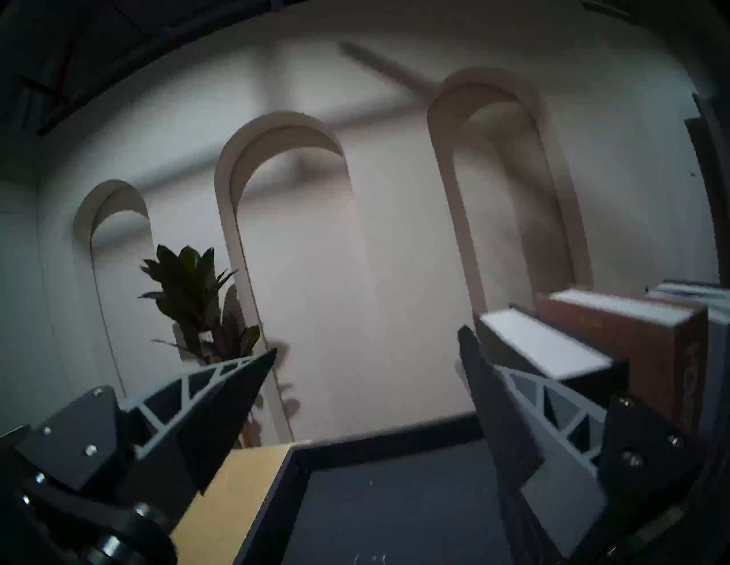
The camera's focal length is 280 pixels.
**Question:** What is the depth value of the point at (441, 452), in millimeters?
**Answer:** 450 millimeters.

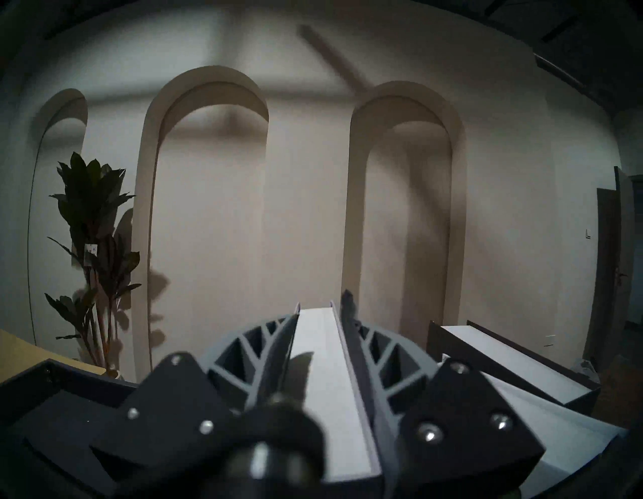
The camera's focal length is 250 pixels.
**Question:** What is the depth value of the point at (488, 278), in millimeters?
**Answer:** 1509 millimeters.

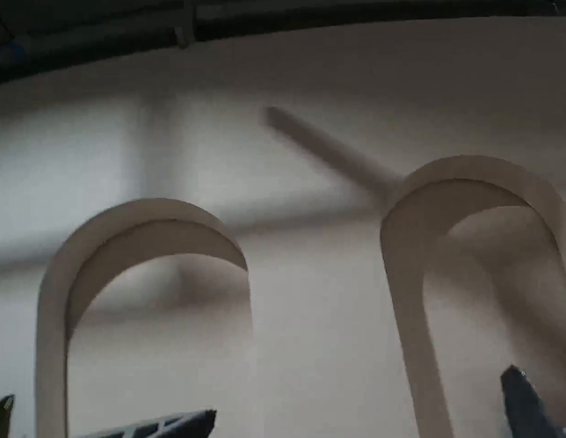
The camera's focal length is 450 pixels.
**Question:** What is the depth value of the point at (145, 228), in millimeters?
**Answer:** 1971 millimeters.

